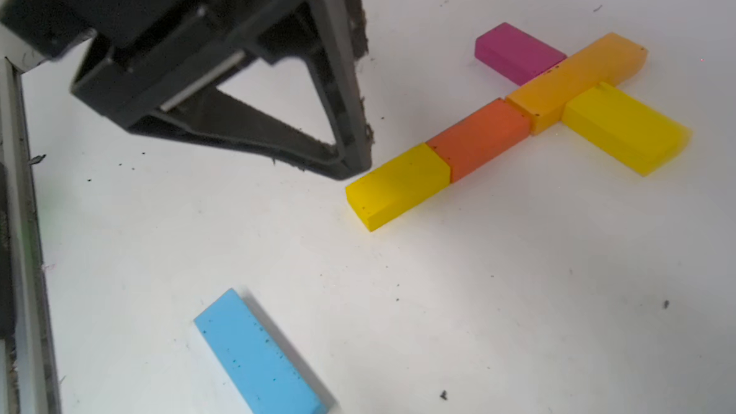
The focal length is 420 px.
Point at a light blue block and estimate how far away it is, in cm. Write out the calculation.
Position in the image: (258, 369)
Endpoints: (237, 387), (282, 352)
Size in pixels = √((282 − 237)² + (387 − 352)²) = 57 px
Physical size ≈ 2.8 cm
Depth = focal length × physical size ÷ size in pixels = 420 × 2.8 ÷ 57 = 20.6 cm
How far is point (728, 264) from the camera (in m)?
0.205
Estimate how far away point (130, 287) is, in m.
0.284
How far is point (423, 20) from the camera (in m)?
0.369
